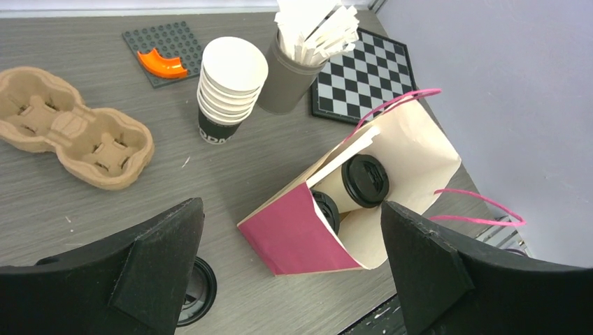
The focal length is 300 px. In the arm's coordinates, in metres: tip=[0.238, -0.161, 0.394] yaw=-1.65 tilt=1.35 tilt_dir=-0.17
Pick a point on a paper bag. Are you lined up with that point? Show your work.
Paper bag: pixel (293, 240)
Going straight down, the gripper lands at: (205, 277)
Offset right in the image ≈ 0.086 m
Offset up in the image ≈ 0.036 m
Image right, in the arm's axes = (cos(yaw), sin(yaw)) = (cos(-1.65), sin(-1.65)) = (-0.079, -0.997)
Image up, in the arm's axes = (-sin(yaw), cos(yaw)) = (0.997, -0.079)
Move = offset right × image right + offset up × image up = 0.086 × (-0.079, -0.997) + 0.036 × (0.997, -0.079) = (0.029, -0.089) m
Goal = tip + move = (0.238, -0.161) + (0.029, -0.089) = (0.267, -0.250) m
Distance to move = √(0.029² + (-0.089)²) = 0.094 m
Lined up (within 0.02 m)? 0.094 ≥ 0.02, so no
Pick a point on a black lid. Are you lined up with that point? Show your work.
Black lid: pixel (365, 178)
Going straight down, the gripper lands at: (205, 277)
Offset right in the image ≈ 0.207 m
Offset up in the image ≈ 0.144 m
Image right, in the arm's axes = (cos(yaw), sin(yaw)) = (cos(-1.65), sin(-1.65)) = (-0.079, -0.997)
Image up, in the arm's axes = (-sin(yaw), cos(yaw)) = (0.997, -0.079)
Move = offset right × image right + offset up × image up = 0.207 × (-0.079, -0.997) + 0.144 × (0.997, -0.079) = (0.127, -0.218) m
Goal = tip + move = (0.238, -0.161) + (0.127, -0.218) = (0.365, -0.379) m
Distance to move = √(0.127² + (-0.218)²) = 0.252 m
Lined up (within 0.02 m)? 0.252 ≥ 0.02, so no
